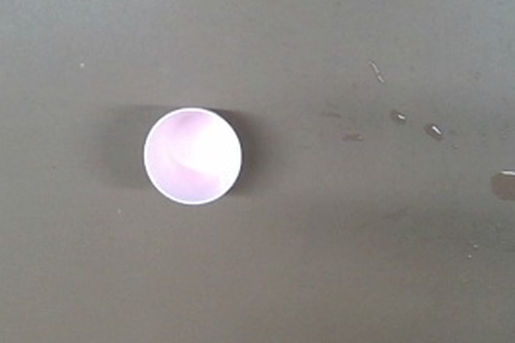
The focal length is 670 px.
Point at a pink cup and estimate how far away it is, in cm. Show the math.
Location: (191, 148)
Edges: (145, 156), (241, 156)
Size in the image = 241 - 145 = 96 px
Real size ~ 8.0 cm
Depth = focal length * real size / size in the image = 670 * 8.0 / 96 = 55.8 cm
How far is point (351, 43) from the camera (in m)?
0.58
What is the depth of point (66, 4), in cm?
58.5
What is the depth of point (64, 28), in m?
0.59
